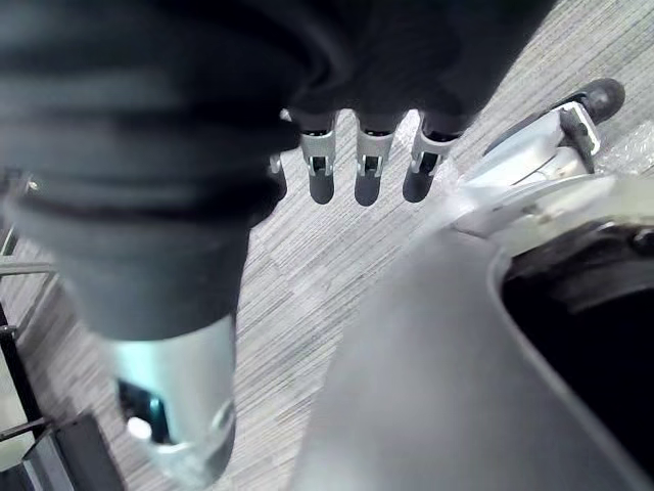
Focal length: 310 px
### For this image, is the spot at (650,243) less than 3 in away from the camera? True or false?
False.

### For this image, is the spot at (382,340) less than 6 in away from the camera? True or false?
True.

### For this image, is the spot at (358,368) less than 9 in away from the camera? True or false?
True.

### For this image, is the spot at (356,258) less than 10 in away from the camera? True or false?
False.

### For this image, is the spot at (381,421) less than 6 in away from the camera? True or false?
True.

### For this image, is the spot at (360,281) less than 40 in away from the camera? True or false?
True.

